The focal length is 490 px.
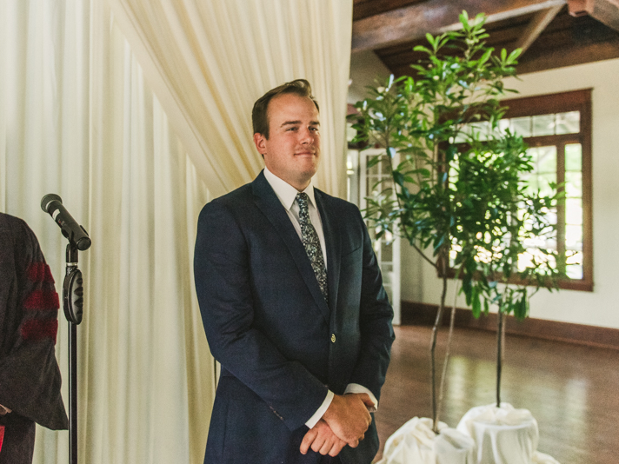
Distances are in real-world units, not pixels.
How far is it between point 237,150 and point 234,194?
0.43 meters

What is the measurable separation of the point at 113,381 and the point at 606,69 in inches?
229

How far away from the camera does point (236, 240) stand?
1279mm

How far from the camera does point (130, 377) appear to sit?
5.19ft

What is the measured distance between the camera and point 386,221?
278 centimetres

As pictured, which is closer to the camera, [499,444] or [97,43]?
[97,43]

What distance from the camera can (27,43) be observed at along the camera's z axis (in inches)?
56.2

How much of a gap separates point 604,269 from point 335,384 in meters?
5.08

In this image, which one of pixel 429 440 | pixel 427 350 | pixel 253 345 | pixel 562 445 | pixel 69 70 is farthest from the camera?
pixel 427 350

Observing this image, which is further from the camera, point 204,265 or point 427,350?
point 427,350

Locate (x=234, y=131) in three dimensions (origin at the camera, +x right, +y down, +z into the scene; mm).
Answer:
(-271, -361, 1746)

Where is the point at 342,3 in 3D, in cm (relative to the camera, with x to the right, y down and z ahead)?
(15, -103, 220)

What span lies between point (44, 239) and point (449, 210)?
183cm

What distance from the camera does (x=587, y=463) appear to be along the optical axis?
2820mm

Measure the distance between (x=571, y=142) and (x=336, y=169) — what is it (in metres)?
4.54

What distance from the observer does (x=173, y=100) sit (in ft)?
5.15

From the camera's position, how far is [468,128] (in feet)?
19.5

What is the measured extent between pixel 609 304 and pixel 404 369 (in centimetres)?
252

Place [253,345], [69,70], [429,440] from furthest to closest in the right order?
[429,440], [69,70], [253,345]

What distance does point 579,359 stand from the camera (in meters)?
4.90

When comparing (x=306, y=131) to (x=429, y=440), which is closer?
(x=306, y=131)

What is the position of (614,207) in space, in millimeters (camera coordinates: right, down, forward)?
(3274, -266, 5281)

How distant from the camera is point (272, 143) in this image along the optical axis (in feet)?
4.74
